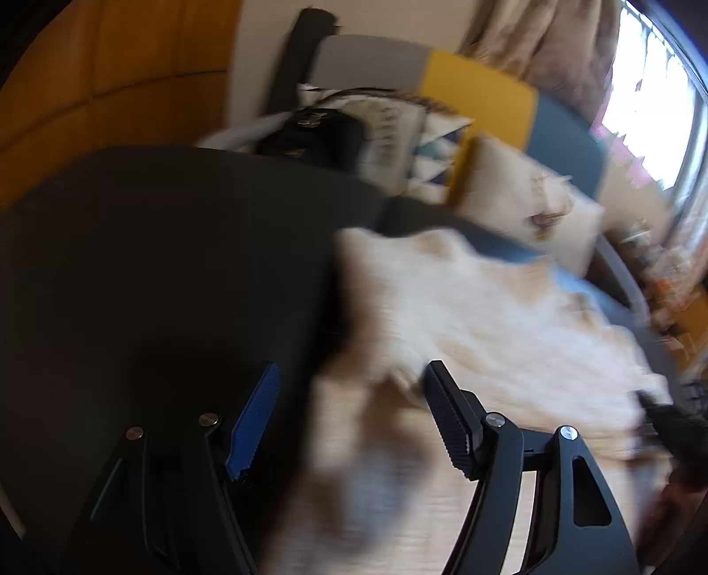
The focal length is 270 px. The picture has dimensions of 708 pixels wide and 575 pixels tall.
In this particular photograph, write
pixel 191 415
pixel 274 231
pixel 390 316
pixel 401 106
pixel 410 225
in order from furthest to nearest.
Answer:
pixel 401 106 → pixel 410 225 → pixel 274 231 → pixel 390 316 → pixel 191 415

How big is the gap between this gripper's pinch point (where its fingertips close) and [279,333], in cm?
4.9

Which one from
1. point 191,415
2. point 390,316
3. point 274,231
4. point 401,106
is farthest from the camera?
point 401,106

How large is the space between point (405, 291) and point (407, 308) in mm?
15

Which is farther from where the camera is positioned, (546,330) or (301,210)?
(301,210)

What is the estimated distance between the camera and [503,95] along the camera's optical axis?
0.600 m

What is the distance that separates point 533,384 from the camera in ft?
0.492

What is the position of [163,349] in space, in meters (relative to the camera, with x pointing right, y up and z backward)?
(-0.106, -0.031, -0.126)

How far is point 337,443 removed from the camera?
0.108 m

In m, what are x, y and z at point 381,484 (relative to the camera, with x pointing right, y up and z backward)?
(0.014, -0.082, -0.097)

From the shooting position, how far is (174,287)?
15.8 centimetres

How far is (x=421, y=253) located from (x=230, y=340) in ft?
0.503

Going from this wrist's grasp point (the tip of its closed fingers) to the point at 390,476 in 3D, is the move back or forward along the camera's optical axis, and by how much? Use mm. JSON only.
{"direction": "back", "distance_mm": 30}

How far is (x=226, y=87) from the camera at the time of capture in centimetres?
97.6

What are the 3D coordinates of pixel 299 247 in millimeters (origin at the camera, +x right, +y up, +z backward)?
(-40, 38, -216)

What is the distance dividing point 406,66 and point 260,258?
85.2 cm

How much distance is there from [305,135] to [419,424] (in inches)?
27.44

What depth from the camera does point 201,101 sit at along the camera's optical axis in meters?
0.883

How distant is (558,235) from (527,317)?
71.9cm

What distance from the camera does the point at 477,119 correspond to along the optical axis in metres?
0.652

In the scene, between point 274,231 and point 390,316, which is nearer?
point 390,316

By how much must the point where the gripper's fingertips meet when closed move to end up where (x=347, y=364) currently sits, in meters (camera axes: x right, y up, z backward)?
(-0.001, 0.000, -0.003)

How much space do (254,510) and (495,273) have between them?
0.825ft

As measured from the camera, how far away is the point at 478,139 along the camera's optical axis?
0.654m

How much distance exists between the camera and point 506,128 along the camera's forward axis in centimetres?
64.5

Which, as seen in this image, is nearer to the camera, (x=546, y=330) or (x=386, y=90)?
(x=546, y=330)

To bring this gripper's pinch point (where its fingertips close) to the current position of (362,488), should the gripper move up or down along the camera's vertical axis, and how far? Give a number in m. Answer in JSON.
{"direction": "down", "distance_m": 0.047}
